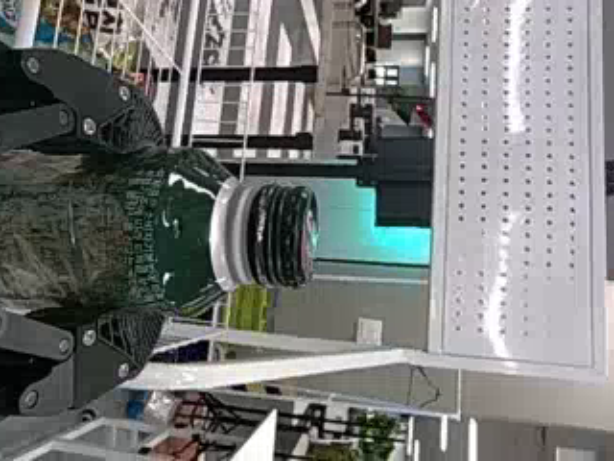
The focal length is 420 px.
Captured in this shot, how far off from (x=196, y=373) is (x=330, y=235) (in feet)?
6.48

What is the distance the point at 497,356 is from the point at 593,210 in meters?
0.20

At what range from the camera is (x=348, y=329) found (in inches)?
82.93

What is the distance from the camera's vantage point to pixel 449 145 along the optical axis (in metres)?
0.51

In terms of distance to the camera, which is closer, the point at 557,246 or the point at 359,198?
the point at 557,246

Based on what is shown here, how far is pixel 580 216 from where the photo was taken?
469mm

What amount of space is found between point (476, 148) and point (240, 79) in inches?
60.85

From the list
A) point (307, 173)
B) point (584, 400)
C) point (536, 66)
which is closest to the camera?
point (536, 66)

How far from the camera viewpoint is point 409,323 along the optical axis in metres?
2.06

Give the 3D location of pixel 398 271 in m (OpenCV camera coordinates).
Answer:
(0.469, 0.212, 2.143)

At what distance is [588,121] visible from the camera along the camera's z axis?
485 millimetres

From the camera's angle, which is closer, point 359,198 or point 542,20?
point 542,20

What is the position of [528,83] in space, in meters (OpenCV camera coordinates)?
(0.271, -0.180, 0.502)

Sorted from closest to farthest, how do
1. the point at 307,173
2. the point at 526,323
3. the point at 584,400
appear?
the point at 526,323 → the point at 307,173 → the point at 584,400

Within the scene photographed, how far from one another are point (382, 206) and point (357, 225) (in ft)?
2.37

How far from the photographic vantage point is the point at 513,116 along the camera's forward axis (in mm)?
499

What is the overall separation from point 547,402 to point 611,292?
0.60m

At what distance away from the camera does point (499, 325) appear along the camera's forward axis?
18.16 inches

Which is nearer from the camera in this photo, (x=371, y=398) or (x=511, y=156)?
(x=511, y=156)

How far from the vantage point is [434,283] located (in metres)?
0.48

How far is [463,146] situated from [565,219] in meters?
0.14

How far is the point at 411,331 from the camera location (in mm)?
2050

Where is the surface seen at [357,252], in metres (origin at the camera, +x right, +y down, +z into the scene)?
(0.268, 0.116, 2.196)
